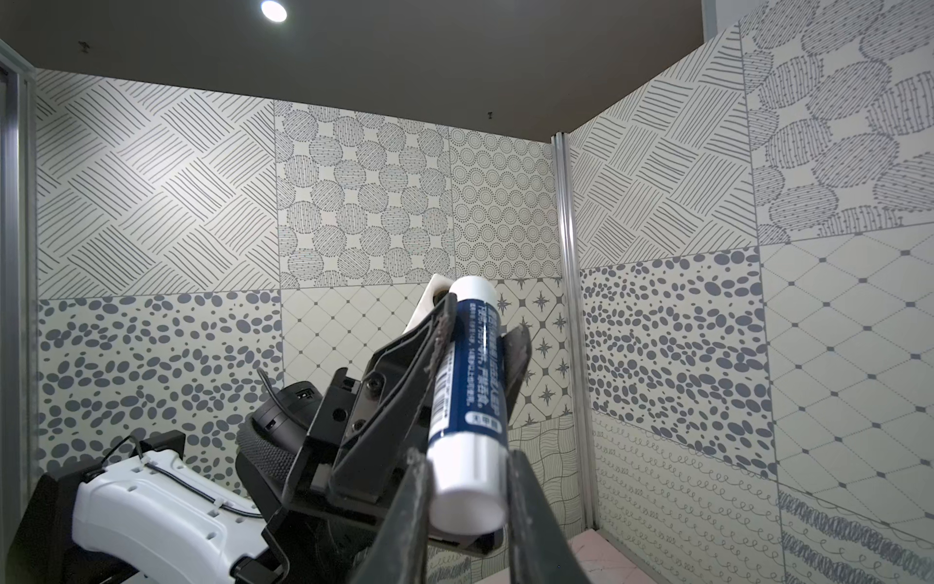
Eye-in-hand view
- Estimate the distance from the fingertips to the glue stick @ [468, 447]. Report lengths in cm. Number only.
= 1.6
